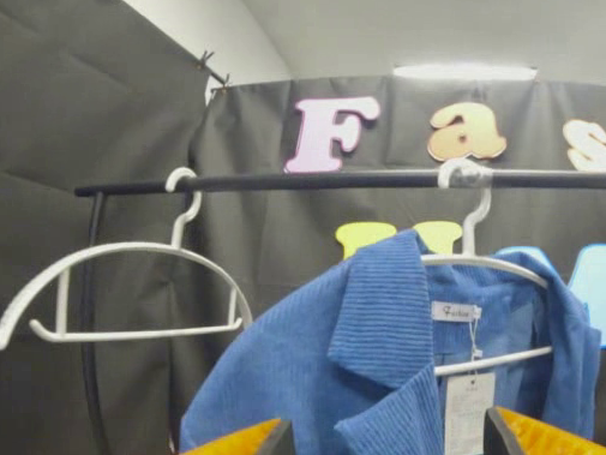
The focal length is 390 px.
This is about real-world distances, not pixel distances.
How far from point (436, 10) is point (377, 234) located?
6.018 feet

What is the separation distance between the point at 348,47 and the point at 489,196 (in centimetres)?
253.2

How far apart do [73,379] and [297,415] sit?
0.851 meters

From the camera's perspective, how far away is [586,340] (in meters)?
0.274

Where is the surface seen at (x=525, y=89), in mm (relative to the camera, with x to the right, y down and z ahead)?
(717, -529, 1041)

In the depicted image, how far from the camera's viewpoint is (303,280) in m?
1.000

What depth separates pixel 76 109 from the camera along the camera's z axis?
838 mm

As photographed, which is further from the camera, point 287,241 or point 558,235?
point 287,241

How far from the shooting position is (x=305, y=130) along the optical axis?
3.850 feet

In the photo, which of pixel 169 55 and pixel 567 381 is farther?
pixel 169 55

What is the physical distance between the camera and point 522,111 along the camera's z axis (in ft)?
3.311

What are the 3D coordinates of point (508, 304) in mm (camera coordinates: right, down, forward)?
(191, 85, 318)

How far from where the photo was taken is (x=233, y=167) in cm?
116.7

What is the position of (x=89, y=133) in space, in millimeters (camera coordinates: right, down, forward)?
(-583, -270, 885)

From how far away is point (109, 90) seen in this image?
93.4 cm

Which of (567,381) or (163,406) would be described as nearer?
(567,381)

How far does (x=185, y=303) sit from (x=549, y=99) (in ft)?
4.361

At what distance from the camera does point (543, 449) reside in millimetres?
84

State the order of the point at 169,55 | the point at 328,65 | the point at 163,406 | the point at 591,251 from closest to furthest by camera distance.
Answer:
1. the point at 591,251
2. the point at 163,406
3. the point at 169,55
4. the point at 328,65

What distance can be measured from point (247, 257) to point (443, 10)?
2007 millimetres

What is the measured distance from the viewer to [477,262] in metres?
0.285

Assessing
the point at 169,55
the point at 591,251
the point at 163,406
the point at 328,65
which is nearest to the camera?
the point at 591,251

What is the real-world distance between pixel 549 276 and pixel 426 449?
0.223m
